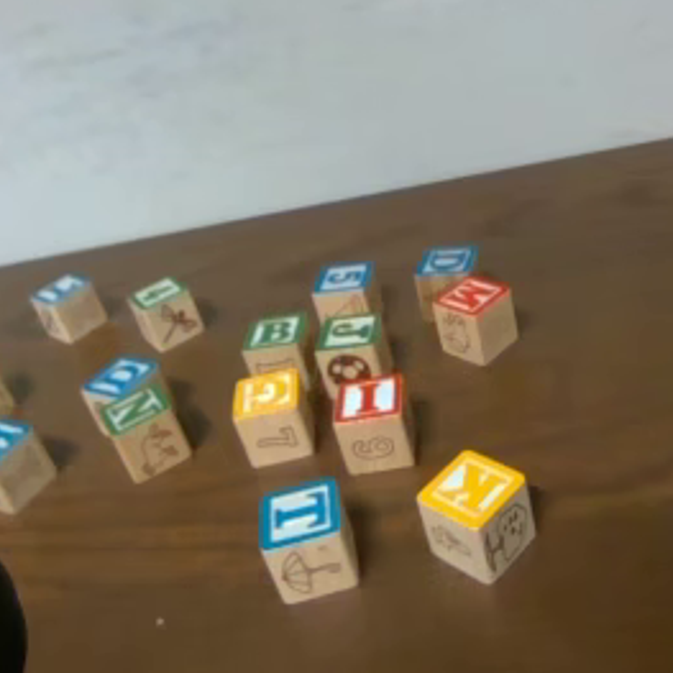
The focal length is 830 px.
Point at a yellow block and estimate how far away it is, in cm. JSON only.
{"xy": [469, 490], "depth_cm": 30.3}
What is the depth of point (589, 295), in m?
0.453
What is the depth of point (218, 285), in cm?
55.2
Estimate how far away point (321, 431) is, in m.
0.400
